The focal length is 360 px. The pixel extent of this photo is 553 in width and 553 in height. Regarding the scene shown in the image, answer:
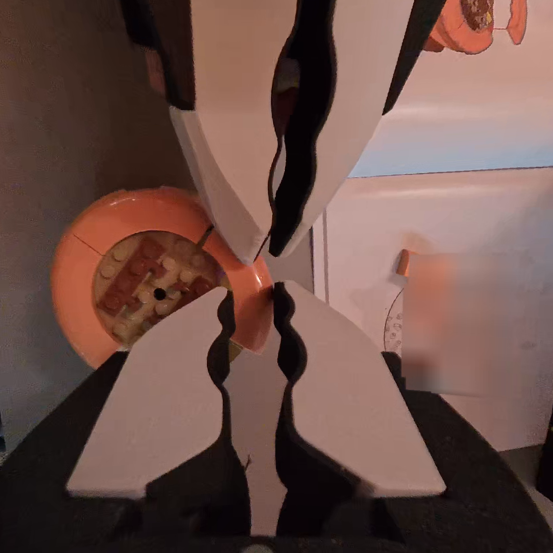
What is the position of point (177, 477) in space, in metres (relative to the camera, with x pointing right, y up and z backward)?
(-0.018, -0.037, -0.061)

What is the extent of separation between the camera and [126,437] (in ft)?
0.219

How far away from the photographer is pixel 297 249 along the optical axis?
0.723 ft

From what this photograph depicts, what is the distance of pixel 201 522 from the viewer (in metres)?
0.217

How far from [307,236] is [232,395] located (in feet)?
0.356

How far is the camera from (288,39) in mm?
95

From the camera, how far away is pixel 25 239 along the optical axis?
0.622ft

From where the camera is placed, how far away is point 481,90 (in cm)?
22.3

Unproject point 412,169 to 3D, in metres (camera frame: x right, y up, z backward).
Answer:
(0.079, 0.061, -0.228)

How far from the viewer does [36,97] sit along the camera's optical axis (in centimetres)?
18.6

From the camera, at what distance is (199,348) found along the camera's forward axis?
9.2 centimetres

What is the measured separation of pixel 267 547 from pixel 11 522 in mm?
41

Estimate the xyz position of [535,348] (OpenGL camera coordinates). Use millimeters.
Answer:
(181, -53, -260)

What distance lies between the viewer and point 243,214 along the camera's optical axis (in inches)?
4.41
